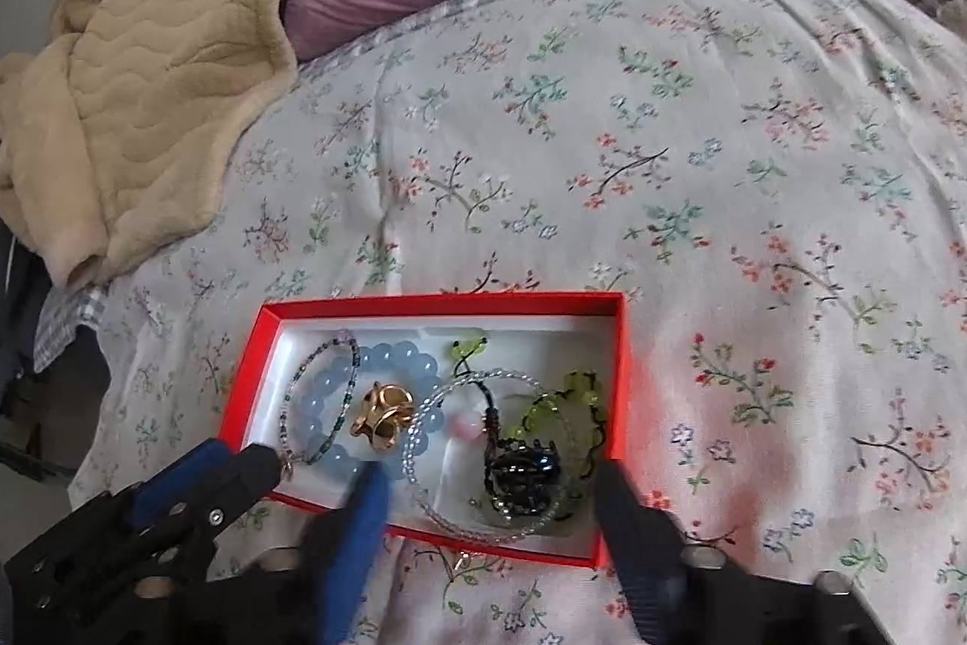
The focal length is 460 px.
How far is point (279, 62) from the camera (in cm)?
42.9
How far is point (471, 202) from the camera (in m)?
0.266
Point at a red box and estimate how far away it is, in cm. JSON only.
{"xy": [430, 311], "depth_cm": 19.4}
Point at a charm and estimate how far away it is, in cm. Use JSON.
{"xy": [385, 412], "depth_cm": 18.4}
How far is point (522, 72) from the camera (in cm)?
26.7
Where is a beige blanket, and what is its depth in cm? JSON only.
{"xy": [170, 49], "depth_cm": 41.8}
